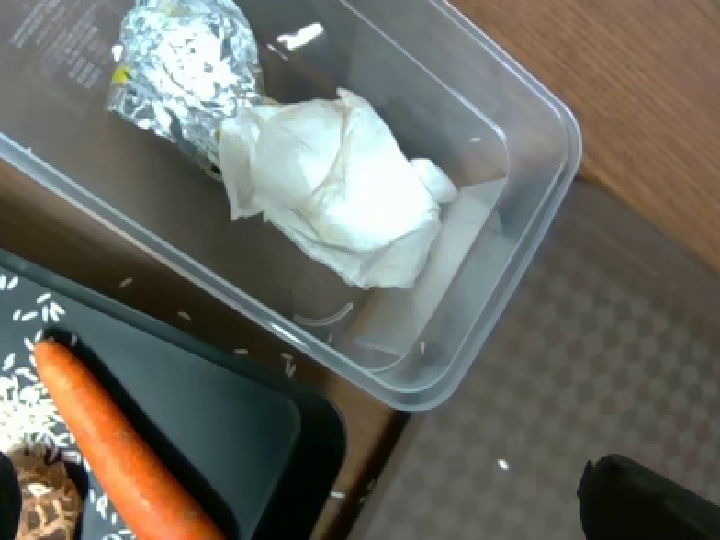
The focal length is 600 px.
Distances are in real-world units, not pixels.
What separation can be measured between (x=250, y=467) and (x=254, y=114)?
16.5 cm

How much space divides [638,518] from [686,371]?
1.089ft

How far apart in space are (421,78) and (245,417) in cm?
17.5

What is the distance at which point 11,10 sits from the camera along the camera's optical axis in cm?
25.2

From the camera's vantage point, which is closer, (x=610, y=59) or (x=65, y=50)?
(x=65, y=50)

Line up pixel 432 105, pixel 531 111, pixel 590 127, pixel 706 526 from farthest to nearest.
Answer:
pixel 590 127, pixel 432 105, pixel 531 111, pixel 706 526

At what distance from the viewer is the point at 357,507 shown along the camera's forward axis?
30.3 centimetres

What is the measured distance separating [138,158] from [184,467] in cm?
14.6

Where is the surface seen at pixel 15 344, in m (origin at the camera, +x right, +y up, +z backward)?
(-0.151, -0.032, -0.247)

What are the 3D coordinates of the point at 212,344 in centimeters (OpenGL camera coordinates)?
(-6.9, -3.5, -27.4)

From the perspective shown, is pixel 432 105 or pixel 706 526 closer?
pixel 706 526

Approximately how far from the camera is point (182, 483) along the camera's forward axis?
0.27 meters

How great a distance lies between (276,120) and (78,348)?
0.443 ft

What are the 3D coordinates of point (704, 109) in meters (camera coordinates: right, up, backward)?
(0.215, 0.101, -0.395)

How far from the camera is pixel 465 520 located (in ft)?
1.05

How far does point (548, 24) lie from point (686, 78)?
10.3cm

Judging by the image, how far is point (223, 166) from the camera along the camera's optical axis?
248mm

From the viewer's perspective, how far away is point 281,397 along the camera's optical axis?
0.29 meters

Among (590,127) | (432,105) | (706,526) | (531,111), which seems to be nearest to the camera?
(706,526)

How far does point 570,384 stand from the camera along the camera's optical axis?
34.7 cm

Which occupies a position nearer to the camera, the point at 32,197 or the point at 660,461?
the point at 32,197

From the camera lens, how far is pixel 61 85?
25.8cm

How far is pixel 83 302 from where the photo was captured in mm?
257
